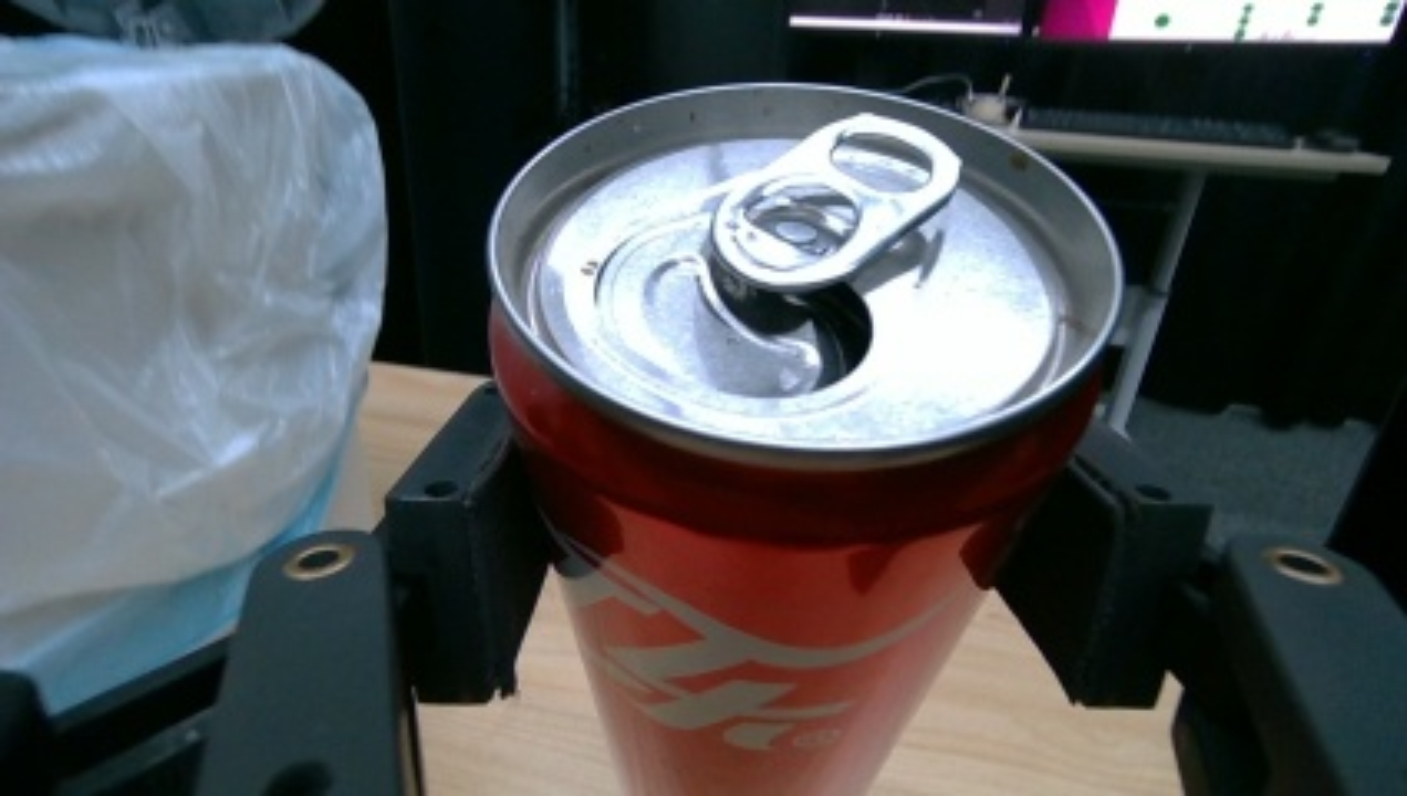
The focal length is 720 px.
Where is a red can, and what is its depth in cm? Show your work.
Pixel: (808, 273)
Edges: (519, 441), (1076, 441)
Size in the image = 1076 - 519 = 557 px
True size ≈ 5.5 cm
Distance from the camera = focal length × true size / size in the image = 720 × 5.5 / 557 = 7.1 cm
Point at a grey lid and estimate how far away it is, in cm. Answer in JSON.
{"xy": [784, 343], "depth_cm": 7.5}
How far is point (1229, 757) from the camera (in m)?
0.07
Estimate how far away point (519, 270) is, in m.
0.08
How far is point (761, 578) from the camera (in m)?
0.07
